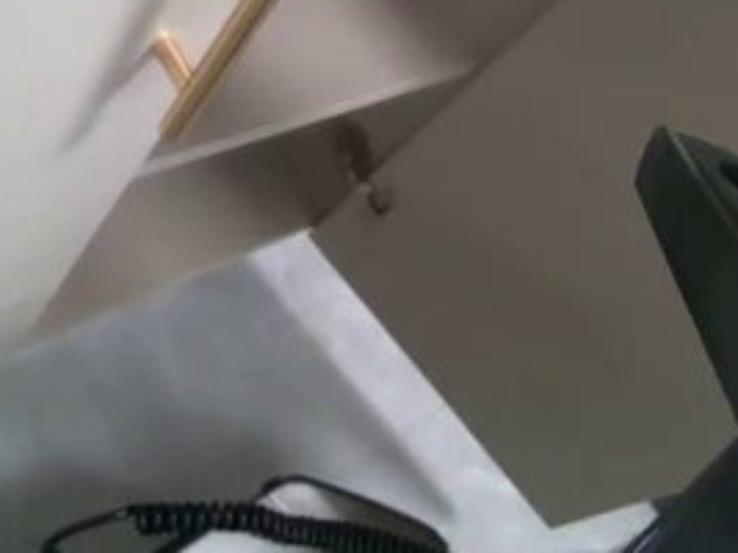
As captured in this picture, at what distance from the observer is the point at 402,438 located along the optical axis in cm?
106.8

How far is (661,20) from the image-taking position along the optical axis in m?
0.634

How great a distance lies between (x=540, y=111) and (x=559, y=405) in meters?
0.279

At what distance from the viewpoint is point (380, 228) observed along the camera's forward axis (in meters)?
0.865

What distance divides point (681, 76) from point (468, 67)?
0.159 m

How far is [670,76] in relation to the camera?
0.654 m

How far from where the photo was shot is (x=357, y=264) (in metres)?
0.907

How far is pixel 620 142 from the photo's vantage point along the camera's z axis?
697 mm

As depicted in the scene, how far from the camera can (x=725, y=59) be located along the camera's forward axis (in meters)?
0.628

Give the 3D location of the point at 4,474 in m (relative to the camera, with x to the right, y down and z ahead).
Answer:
(-0.322, 0.175, 0.776)

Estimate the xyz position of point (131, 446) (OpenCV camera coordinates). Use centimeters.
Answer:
(-22.8, 16.2, 85.6)

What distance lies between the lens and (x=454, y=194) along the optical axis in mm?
802

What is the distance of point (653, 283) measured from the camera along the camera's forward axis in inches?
29.45

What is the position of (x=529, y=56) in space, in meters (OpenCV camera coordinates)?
(0.120, -0.168, 0.698)

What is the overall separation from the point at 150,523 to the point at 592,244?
1.364 ft
